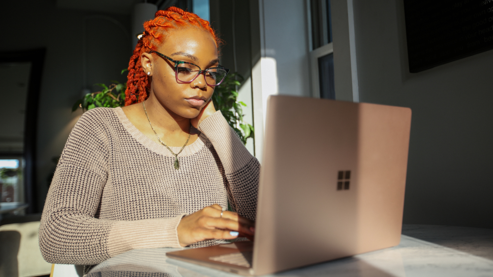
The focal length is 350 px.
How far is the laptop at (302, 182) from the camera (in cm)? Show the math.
Edge pixels: (168, 254), (410, 109)
Physical span: about 42.6 cm
Span in pixels = sqrt((410 - 168)^2 + (254 - 109)^2) = 282 px
Depth = focal length * physical span / span in pixels = 350 * 42.6 / 282 = 52.9 cm
